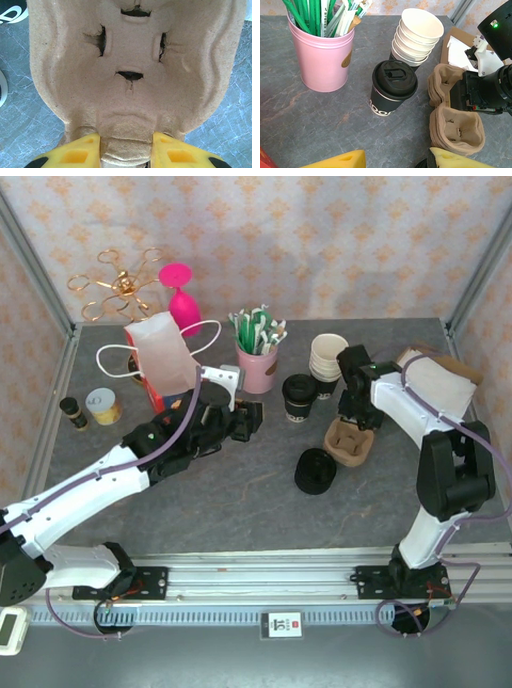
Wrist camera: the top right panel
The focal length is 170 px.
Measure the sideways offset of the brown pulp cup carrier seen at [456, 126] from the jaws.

Probably 5.6 in right.

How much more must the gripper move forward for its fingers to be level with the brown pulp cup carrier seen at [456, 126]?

Estimated 10.0 in.

